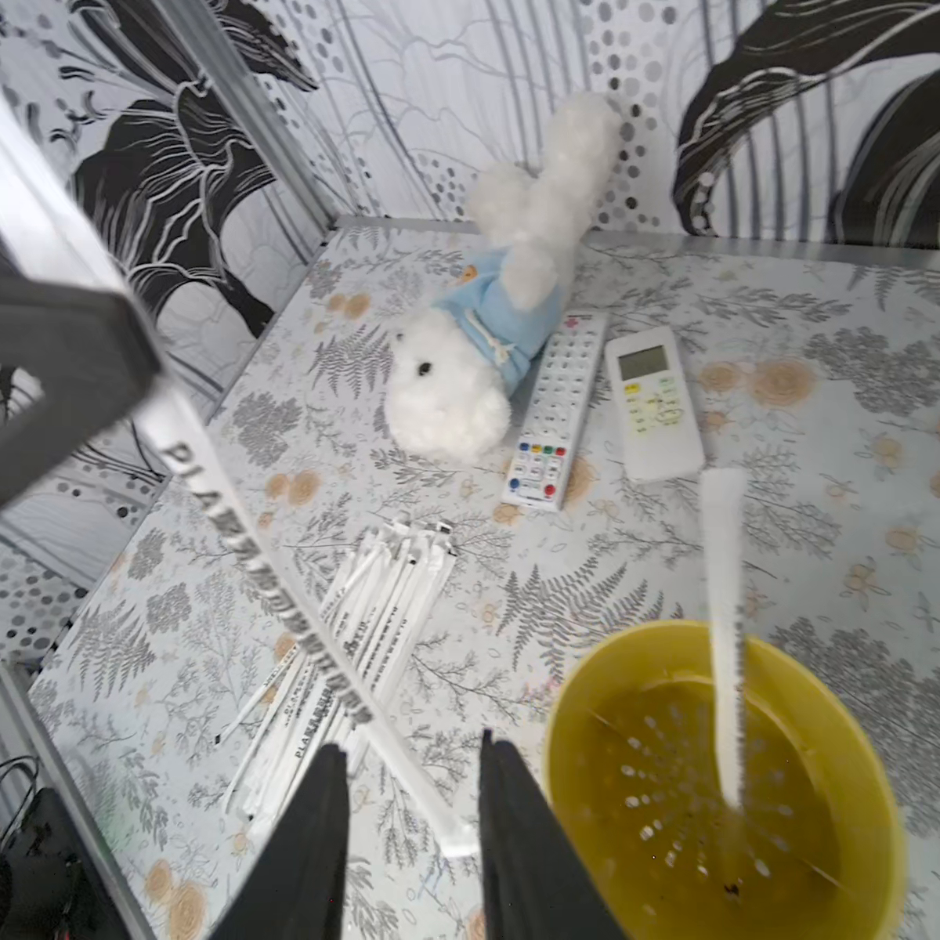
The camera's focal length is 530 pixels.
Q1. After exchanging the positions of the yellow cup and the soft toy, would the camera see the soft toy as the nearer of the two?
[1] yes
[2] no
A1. [1]

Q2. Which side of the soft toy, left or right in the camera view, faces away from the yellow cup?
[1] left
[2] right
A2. [1]

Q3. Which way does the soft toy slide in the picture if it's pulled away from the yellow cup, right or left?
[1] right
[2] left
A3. [2]

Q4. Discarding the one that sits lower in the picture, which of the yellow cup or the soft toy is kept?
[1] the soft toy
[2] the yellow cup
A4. [1]

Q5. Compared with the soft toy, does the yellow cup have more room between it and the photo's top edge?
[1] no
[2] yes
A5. [2]

